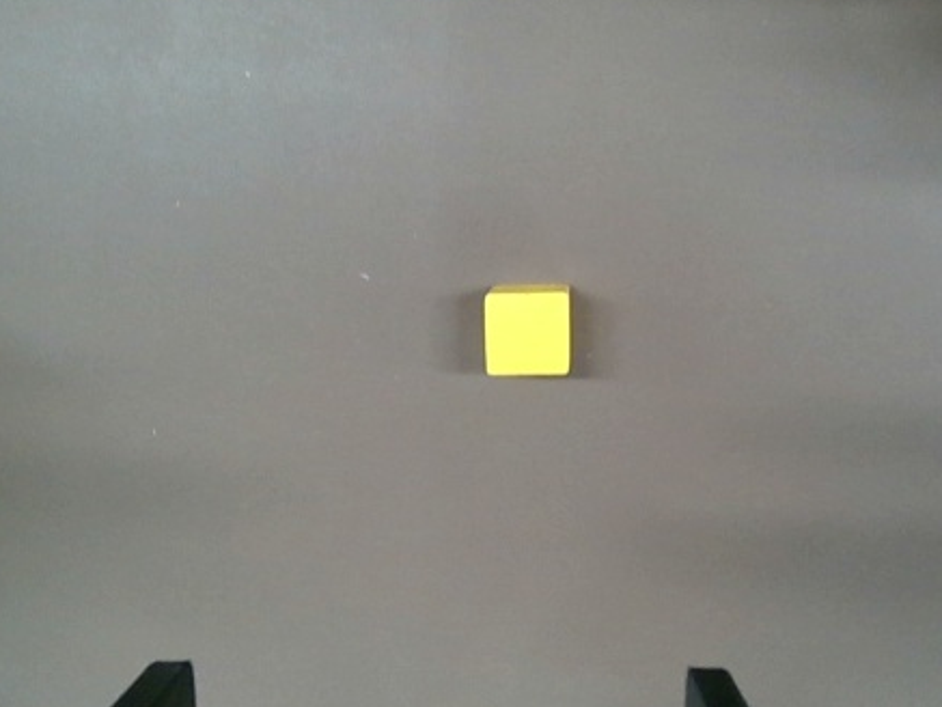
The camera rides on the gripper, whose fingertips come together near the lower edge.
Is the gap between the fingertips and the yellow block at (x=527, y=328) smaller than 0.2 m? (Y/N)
N
